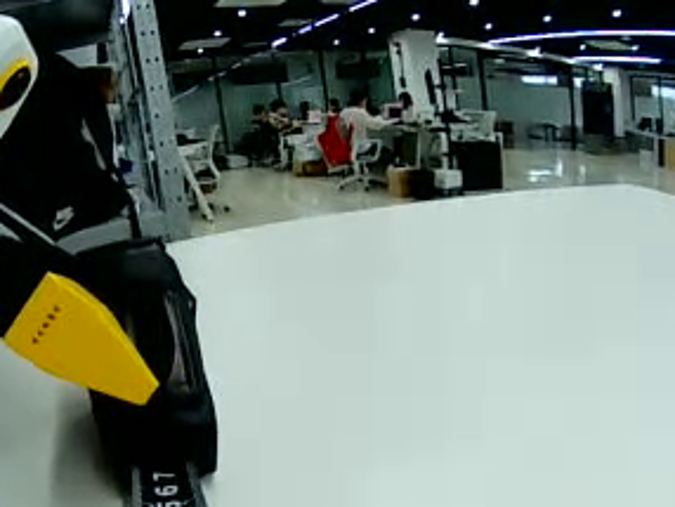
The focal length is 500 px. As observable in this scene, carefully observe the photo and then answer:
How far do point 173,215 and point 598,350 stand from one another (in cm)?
89.3

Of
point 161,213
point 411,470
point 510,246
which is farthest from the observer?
point 161,213

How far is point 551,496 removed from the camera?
0.515ft

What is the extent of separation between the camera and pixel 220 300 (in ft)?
1.19

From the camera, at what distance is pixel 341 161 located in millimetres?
5432

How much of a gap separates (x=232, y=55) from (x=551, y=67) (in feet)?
14.12

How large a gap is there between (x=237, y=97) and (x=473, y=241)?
6.17 meters

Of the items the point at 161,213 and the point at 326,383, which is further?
the point at 161,213

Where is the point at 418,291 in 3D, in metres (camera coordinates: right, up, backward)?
(0.060, -0.026, -0.361)

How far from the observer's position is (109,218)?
1.02 m

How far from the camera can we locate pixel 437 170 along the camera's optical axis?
14.809 feet

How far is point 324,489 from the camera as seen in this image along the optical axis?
0.548 ft

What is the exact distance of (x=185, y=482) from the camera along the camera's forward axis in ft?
0.49

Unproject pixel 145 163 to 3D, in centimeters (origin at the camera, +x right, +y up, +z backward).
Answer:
(-59.0, 29.8, -148.4)

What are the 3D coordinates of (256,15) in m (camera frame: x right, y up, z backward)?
(-0.850, 3.137, -5.975)

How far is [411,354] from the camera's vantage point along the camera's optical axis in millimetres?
268

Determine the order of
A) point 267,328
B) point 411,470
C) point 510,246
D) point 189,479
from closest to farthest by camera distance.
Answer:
point 189,479 → point 411,470 → point 267,328 → point 510,246

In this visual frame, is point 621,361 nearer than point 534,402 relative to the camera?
No

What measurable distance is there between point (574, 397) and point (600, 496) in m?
0.07

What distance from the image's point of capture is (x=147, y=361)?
160mm

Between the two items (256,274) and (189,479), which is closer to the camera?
(189,479)

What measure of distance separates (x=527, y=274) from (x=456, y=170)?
437.2cm

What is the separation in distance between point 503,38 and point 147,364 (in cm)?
723.5
